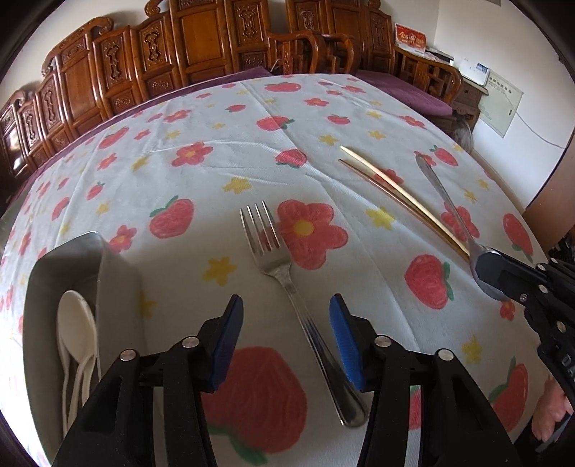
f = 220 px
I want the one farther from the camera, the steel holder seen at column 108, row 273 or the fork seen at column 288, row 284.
the fork
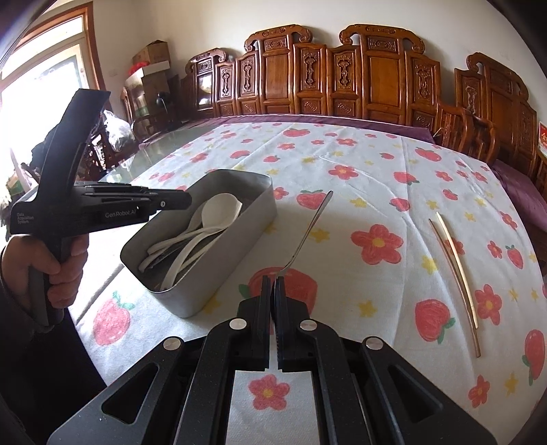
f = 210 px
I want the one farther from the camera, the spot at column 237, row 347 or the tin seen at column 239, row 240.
the tin seen at column 239, row 240
